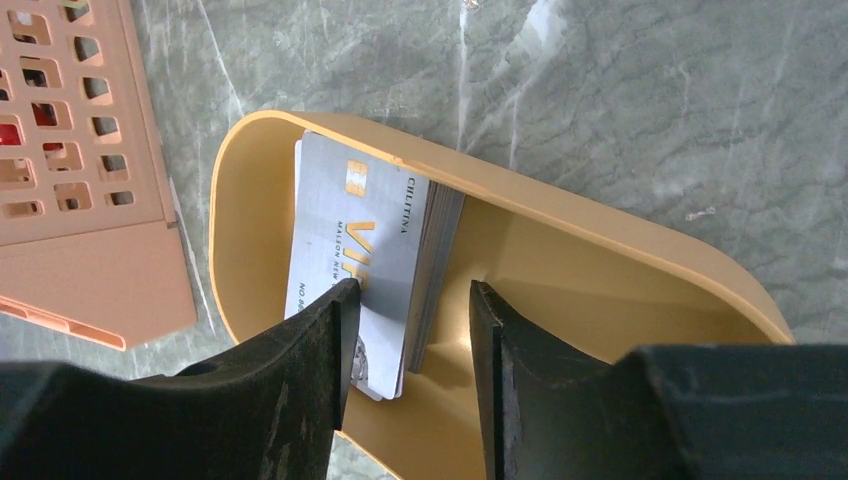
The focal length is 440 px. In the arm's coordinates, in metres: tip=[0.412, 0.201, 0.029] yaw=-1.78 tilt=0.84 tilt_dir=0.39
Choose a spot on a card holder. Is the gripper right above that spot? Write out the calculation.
Card holder: pixel (616, 282)
Spot straight below the gripper: (415, 292)
Error right in the image ≈ 0.061 m
Error up in the image ≈ 0.008 m
Image right, in the arm's axes = (cos(yaw), sin(yaw)) = (cos(-1.78), sin(-1.78)) = (-0.208, -0.978)
Image up, in the arm's axes = (-sin(yaw), cos(yaw)) = (0.978, -0.208)
Move = error right · image right + error up · image up = 0.061 · (-0.208, -0.978) + 0.008 · (0.978, -0.208) = (-0.005, -0.061) m
Goal = tip + move = (0.412, 0.201) + (-0.005, -0.061) = (0.407, 0.140) m
Distance to move = √((-0.005)² + (-0.061)²) = 0.061 m
Lined up (within 0.02 m)? 0.061 ≥ 0.02, so no
